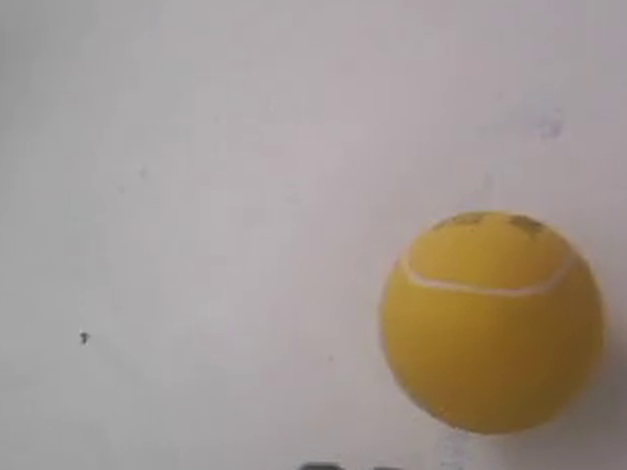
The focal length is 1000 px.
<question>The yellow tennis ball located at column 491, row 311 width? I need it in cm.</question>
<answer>Close to 5.5 centimetres.</answer>
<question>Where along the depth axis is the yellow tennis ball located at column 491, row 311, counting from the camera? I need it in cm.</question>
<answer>It's roughly 23.8 centimetres from the lens.</answer>
